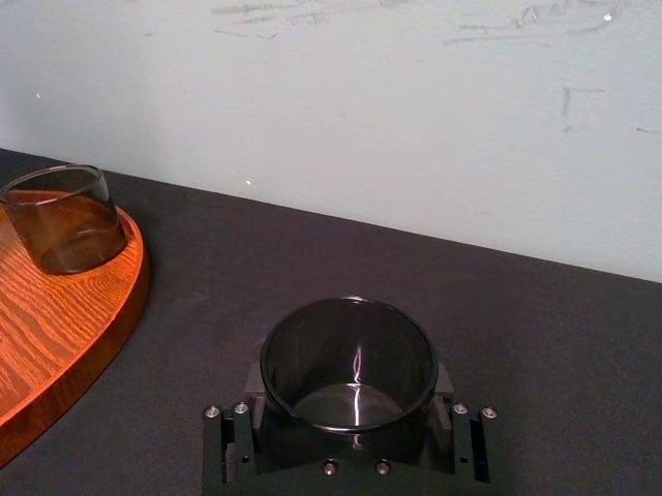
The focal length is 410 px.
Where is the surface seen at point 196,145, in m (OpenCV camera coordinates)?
(-0.139, -0.111, 0.411)

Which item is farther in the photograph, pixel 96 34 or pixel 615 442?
pixel 96 34

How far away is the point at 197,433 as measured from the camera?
0.647 ft

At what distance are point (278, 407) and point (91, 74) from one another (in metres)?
0.437

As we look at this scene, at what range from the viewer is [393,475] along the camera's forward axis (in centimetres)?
11.8

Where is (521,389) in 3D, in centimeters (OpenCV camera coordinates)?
(9.9, 7.1, 21.3)

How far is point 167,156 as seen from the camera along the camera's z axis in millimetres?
439

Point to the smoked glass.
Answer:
(347, 357)

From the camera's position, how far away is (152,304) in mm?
281

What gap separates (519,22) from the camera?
0.807 feet

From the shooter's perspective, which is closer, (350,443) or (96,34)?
(350,443)

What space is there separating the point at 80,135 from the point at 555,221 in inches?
20.41

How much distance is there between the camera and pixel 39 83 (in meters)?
0.470

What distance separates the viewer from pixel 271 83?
339 millimetres

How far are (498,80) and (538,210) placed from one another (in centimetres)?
9.8

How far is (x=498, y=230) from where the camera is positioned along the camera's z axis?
31.8cm

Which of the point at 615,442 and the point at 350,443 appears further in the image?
the point at 615,442

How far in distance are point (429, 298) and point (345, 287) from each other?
0.058m
